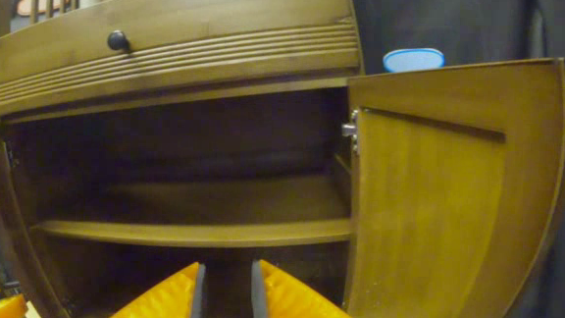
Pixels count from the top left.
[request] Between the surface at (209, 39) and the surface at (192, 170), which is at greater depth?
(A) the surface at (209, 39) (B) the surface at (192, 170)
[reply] B
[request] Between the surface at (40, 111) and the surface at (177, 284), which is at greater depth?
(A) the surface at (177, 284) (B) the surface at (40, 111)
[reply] B
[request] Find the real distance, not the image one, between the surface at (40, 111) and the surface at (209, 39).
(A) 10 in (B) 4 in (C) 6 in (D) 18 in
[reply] A
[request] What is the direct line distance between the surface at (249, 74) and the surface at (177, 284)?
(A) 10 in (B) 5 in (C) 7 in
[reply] A
